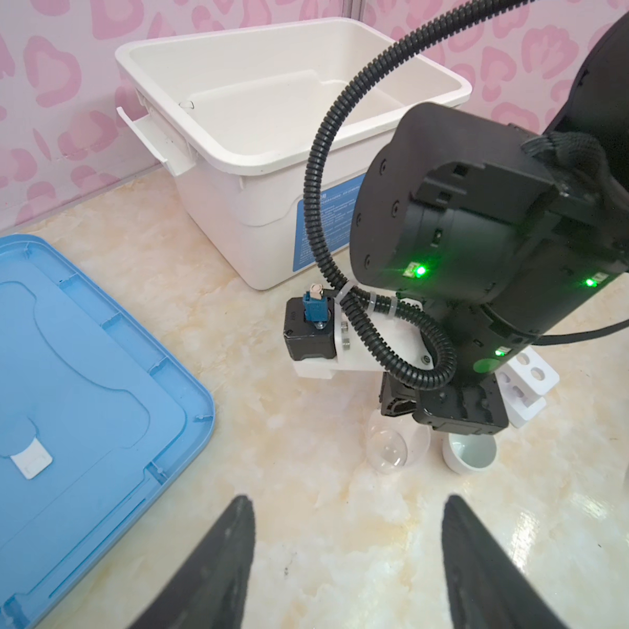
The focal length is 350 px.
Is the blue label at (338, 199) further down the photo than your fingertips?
No.

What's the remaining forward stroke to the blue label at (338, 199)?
~325 millimetres.

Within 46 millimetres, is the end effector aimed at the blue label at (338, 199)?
Yes.

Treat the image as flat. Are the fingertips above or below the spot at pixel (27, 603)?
Above.

